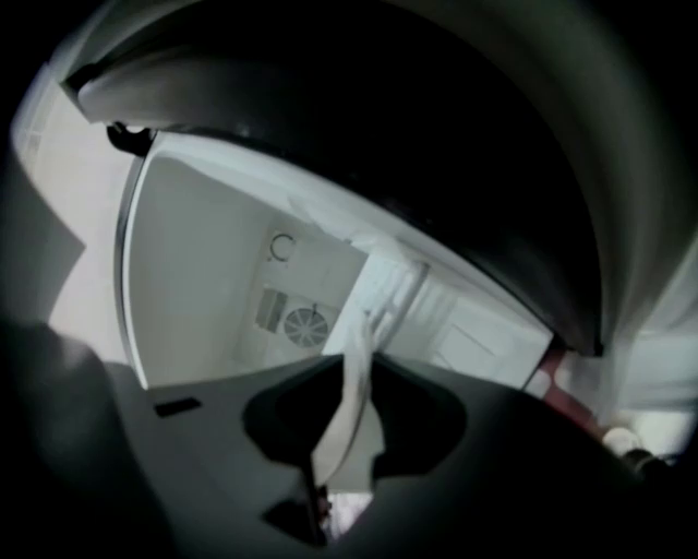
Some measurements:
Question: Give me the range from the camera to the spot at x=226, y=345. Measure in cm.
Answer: 25.9 cm

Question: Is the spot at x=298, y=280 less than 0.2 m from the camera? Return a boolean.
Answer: false

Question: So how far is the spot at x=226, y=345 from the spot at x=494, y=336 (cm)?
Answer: 46.2 cm

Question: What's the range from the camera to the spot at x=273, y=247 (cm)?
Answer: 26.0 cm

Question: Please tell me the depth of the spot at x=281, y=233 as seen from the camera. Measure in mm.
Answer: 256 mm

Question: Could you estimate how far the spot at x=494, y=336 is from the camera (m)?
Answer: 0.188 m

